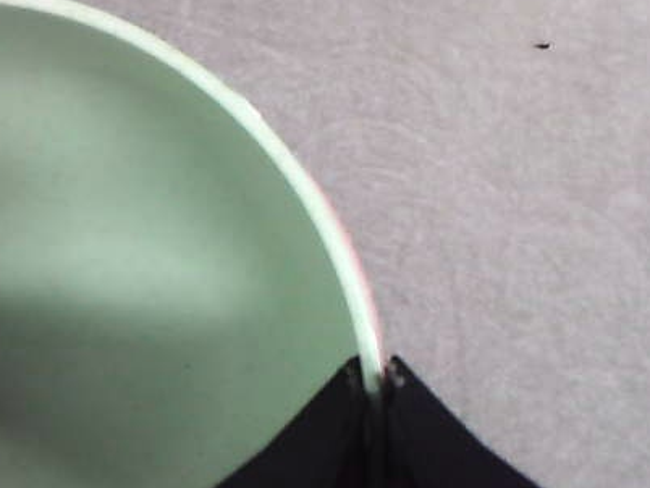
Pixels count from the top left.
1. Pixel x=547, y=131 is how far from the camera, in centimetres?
Roughly 27.0 centimetres.
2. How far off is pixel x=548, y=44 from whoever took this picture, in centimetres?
27.8 centimetres, roughly.
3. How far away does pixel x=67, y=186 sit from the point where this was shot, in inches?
Approximately 6.1 inches.
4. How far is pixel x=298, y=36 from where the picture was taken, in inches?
The depth is 11.1 inches.
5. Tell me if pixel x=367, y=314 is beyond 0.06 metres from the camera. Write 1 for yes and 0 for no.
1
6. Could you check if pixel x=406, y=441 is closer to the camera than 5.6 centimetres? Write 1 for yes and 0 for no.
0
